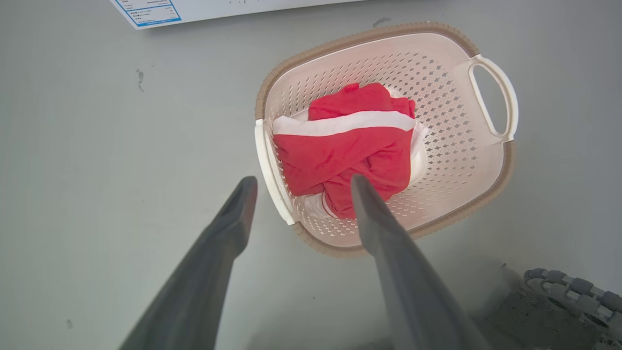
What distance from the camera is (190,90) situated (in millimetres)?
417

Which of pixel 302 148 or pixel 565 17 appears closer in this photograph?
pixel 302 148

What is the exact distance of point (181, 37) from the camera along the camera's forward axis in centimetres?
42.2

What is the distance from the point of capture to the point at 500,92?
48.3 centimetres

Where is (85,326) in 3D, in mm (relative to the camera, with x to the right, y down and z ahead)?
(-362, 259, 359)

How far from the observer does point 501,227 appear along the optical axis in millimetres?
451

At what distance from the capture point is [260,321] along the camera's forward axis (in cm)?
38.5

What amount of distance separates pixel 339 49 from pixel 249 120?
0.203 metres

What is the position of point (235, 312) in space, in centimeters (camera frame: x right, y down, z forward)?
(-12.0, 23.7, 38.1)

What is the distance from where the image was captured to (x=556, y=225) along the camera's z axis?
1.526 ft

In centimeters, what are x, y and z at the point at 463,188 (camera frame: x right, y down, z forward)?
(21.8, 3.0, 33.4)

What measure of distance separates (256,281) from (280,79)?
0.317 metres

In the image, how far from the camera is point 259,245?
1.293 feet

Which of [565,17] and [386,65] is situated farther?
[565,17]

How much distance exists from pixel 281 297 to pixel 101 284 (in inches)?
11.60

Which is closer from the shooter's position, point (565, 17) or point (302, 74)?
point (302, 74)

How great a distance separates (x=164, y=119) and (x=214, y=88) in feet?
0.335

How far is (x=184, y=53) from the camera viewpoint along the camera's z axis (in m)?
0.421

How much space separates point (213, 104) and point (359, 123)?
10.09 inches

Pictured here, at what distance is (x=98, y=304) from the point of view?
1.199ft

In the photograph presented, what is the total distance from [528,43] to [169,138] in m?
0.768
